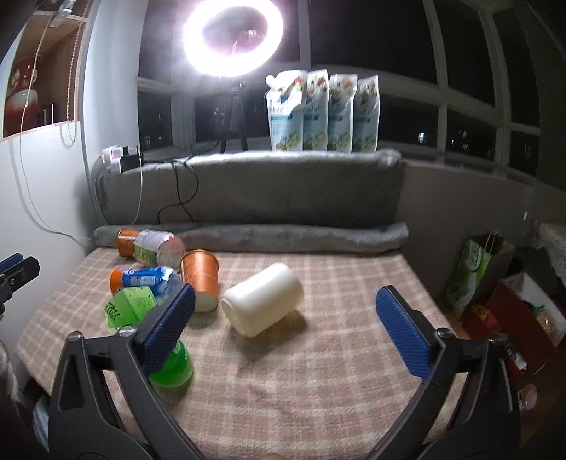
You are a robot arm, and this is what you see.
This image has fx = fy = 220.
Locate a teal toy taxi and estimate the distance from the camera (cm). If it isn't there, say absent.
absent
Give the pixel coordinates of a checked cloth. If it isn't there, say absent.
(x=336, y=372)
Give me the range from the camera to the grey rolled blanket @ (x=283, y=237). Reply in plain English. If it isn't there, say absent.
Around 45.0 cm.
